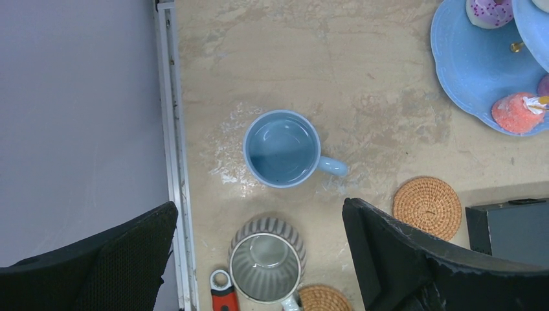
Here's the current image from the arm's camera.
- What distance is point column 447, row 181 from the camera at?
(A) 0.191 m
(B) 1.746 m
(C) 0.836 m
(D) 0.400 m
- D
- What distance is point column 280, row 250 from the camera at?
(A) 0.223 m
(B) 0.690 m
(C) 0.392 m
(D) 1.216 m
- C
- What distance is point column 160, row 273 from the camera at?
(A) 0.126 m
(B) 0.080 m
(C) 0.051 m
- A
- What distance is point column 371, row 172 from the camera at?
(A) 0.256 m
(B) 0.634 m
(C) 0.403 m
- C
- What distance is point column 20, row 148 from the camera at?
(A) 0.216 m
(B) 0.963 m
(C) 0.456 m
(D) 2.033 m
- A
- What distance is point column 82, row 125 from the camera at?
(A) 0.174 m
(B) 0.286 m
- B
